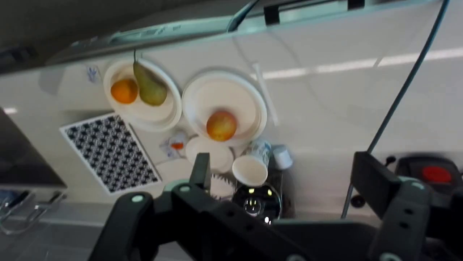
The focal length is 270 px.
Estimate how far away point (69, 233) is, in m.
1.173
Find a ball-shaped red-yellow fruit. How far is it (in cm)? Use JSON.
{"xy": [221, 125], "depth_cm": 66.0}
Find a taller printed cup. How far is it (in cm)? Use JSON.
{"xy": [259, 152], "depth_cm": 65.0}
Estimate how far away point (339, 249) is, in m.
0.084
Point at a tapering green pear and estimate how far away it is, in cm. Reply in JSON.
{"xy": [152, 88], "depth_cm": 67.8}
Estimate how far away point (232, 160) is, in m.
0.800
